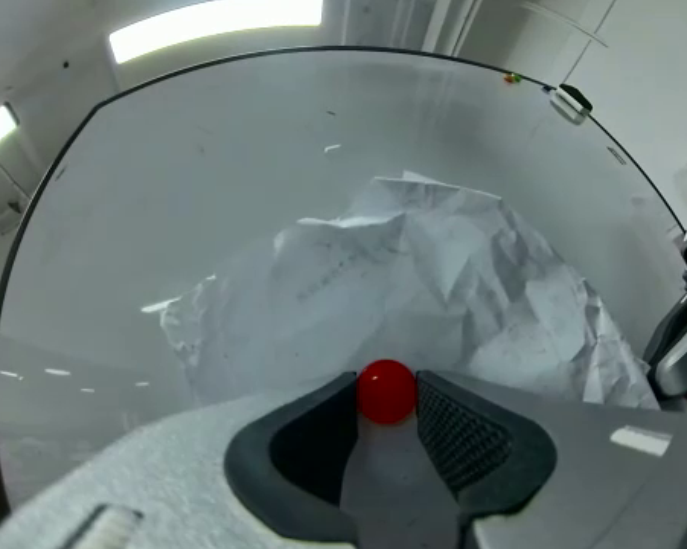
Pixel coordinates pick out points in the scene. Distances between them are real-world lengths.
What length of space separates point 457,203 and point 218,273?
6.06 inches

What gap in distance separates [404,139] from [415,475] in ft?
0.837

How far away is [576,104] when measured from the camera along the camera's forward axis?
1.067 feet

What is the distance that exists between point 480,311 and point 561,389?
66 millimetres

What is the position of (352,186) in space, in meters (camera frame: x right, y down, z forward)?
(0.006, -0.066, 0.166)

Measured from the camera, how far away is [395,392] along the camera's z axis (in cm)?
10.0

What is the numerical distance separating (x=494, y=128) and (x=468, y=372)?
0.988 ft

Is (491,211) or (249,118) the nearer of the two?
(491,211)

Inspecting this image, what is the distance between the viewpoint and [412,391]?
9.9 centimetres

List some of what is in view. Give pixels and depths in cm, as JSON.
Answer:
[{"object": "small red ball", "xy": [389, 388], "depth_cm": 10.1}]

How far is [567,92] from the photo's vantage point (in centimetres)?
33.7

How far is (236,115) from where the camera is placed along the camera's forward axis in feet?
0.716

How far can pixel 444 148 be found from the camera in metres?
0.194

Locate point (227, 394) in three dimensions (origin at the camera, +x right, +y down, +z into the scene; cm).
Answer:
(-5.8, 5.8, 10.4)

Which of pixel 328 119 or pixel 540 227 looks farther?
pixel 328 119

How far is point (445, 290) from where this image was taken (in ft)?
0.395

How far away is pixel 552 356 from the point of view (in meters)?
0.092

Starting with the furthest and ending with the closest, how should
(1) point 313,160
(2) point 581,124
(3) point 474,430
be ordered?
1. (2) point 581,124
2. (1) point 313,160
3. (3) point 474,430
